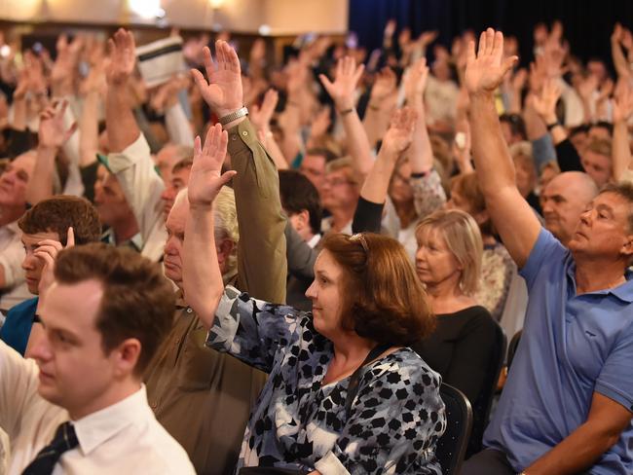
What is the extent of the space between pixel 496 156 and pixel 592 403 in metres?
0.74

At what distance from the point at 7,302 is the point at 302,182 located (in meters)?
1.21

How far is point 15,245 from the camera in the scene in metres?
3.79

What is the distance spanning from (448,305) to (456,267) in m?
0.13

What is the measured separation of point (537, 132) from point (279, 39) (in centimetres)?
987

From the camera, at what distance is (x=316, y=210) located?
3.65 metres

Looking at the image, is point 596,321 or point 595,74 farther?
point 595,74

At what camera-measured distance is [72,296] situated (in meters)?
1.53

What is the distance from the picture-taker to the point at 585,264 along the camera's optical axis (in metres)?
2.62

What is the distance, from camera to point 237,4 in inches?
561

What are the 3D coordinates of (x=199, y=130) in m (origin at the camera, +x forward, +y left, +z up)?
(9.38, 1.13, 1.03)

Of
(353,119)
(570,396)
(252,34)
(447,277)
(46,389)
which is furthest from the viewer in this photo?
(252,34)

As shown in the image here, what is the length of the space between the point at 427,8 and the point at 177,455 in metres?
13.7

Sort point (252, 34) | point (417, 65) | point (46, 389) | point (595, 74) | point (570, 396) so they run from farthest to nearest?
point (252, 34) → point (595, 74) → point (417, 65) → point (570, 396) → point (46, 389)

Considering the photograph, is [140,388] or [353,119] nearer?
[140,388]

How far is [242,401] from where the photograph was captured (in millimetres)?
2387

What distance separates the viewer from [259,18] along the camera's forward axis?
14578mm

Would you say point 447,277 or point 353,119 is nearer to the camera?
point 447,277

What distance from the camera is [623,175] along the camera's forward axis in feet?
11.5

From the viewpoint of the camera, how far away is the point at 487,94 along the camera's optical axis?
282 centimetres

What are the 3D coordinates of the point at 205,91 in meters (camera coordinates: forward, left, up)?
(2.42, 0.27, 0.36)

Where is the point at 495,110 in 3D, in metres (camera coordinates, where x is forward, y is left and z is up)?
(2.79, -0.51, 0.36)

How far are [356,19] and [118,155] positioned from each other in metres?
11.4
